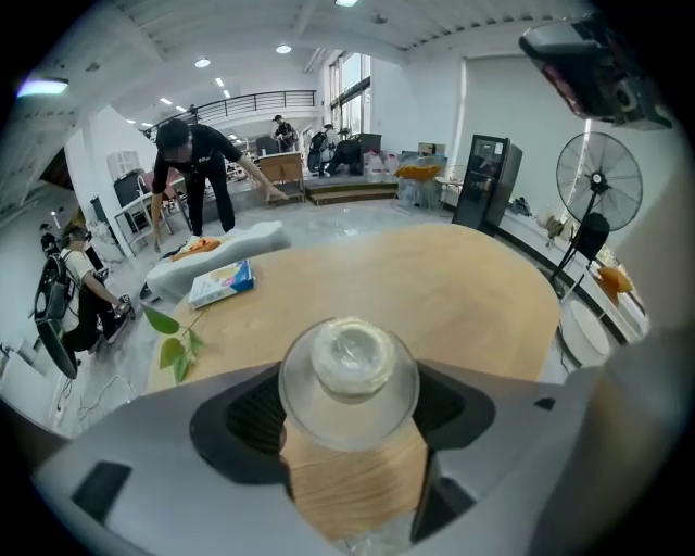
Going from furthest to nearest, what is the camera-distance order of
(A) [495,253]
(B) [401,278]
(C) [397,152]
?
(C) [397,152], (A) [495,253], (B) [401,278]

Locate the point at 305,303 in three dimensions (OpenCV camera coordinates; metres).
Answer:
(-0.070, 0.043, 0.274)

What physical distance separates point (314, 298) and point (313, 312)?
0.105ft

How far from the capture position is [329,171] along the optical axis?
3.279 meters

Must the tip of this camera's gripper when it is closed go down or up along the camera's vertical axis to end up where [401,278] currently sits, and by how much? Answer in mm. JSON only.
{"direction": "up", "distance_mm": 53}

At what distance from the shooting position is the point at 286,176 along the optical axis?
7.198 ft

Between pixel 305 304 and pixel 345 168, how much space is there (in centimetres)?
422.3

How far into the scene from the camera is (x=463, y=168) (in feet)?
6.431

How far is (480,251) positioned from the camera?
16.43 inches

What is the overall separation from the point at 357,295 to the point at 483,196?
1.933 metres

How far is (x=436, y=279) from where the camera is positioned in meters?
0.313

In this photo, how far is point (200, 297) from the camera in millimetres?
254

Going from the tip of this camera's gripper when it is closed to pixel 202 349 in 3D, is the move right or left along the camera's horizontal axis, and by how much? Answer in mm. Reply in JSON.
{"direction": "left", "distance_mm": 237}

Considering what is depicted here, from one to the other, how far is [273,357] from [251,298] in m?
0.137

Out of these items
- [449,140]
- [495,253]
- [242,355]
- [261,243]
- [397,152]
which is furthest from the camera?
[397,152]

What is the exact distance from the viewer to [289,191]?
2.586 meters

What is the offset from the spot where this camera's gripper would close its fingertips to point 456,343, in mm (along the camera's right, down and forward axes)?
(150, 41, 93)

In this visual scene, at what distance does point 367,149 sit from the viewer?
295.5cm

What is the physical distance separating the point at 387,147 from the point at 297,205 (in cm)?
275.9

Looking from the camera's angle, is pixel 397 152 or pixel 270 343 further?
pixel 397 152

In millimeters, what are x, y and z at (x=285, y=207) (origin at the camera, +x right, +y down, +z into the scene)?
(-981, -1124, 2419)

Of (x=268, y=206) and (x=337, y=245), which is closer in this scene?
(x=337, y=245)

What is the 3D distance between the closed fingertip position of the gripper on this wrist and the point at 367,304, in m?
0.162

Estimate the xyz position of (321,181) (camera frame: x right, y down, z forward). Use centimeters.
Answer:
(-47.8, -186.8, 290.2)

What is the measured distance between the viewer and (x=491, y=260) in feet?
1.264

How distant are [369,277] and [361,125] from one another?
610.1 centimetres

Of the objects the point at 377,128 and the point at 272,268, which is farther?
the point at 377,128
